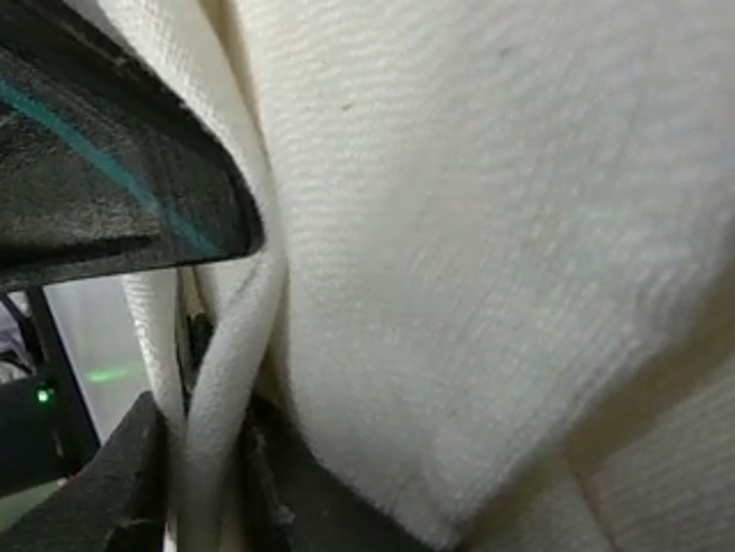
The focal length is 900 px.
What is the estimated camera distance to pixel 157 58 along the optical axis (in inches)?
4.40

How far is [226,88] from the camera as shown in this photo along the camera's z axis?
0.109m

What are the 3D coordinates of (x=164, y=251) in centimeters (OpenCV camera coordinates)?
(-2.6, -0.3, 11.4)

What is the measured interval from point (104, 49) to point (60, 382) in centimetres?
39.0

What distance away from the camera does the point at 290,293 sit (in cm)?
11.5

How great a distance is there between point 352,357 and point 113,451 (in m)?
0.034

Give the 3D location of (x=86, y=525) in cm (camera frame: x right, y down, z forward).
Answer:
(-2.8, 2.5, 8.6)

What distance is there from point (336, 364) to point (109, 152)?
39mm

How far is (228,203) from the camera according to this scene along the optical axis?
11.0 cm

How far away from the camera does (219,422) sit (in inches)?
4.89

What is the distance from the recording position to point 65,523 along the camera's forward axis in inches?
3.43

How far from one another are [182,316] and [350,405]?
3.4 centimetres

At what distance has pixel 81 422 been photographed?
1.519 feet

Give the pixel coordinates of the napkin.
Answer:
(522, 77)

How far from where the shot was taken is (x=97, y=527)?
8.7cm
